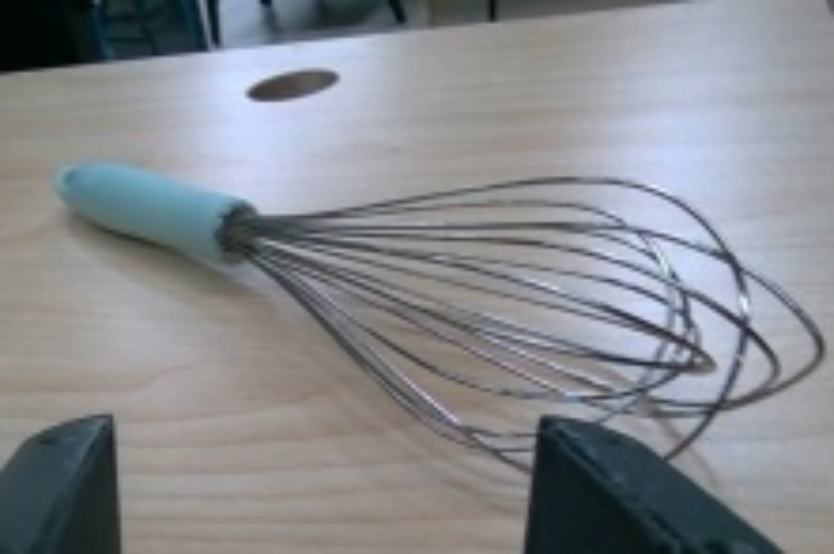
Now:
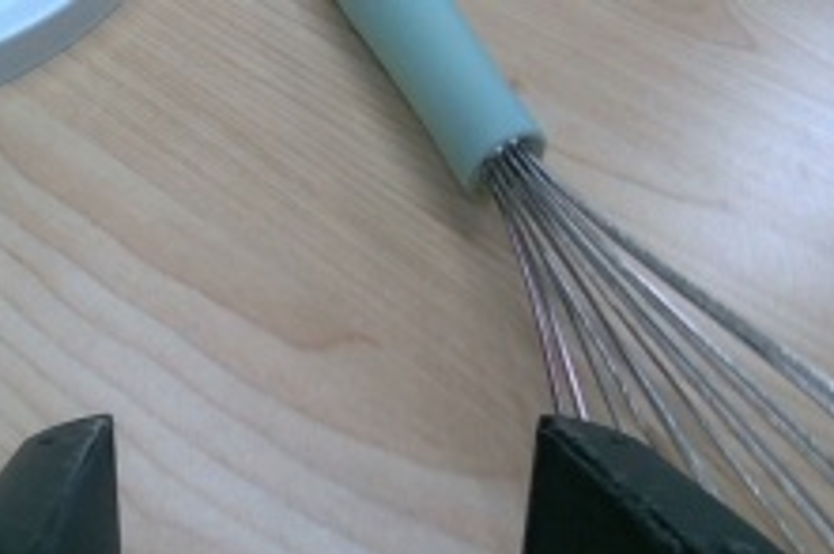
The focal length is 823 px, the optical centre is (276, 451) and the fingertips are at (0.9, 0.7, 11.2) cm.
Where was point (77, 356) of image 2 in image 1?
out of view
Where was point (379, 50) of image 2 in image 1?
[129, 228]
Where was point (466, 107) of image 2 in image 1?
[182, 212]
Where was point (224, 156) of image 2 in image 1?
[42, 323]
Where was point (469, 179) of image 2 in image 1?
[216, 256]
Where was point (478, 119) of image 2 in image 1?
[195, 213]
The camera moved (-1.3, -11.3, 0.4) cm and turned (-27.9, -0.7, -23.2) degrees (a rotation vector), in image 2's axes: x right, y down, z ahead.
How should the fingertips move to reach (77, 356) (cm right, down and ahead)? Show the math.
In image 1: out of view, so can't triangulate
Depth ~ 19.0 cm
Right of the camera = (x - centre x) * depth / focal length = (77 - 276) * 19.0 / 823 = -4.6 cm
Down from the camera = (y - centre y) * depth / focal length = (356 - 451) * 19.0 / 823 = -2.2 cm
From the fingertips = (right, down, depth) - fingertips = (-4.6, -2.2, 19.0) - (0.9, 0.7, 11.2) = (-5.5, -2.9, 7.8) cm
Would closing now pinch that exact spot? no
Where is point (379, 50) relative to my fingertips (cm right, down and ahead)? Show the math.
In image 1: (129, 228)
Lens distortion: small
With the camera's turn undone = (129, 228) rotated by (27.9, 0.7, 23.2) degrees = (325, -364)
Parallax in y = -364 - 50 = -414 px
Pixels from centre = -364 - 451 = -815 px
Depth = (focal length * move down - pixels from centre * move ahead) / parallax = (823 * (-11.3) - (-815) * 0.4) / (-414) = (-9299.9 - (-326)) / (-414) = -8973.9 / (-414) = 21.7 cm
Right of the camera = (x - centre x) * depth / focal length = (379 - 276) * 21.7 / 823 = 2.7 cm
Down from the camera = (y - centre y) * depth / focal length = (50 - 451) * 21.7 / 823 = -10.6 cm
From the fingertips = (right, down, depth) - fingertips = (2.7, -10.6, 21.7) - (0.9, 0.7, 11.2) = (1.8, -11.3, 10.5) cm
Would closing now pinch that exact spot? no
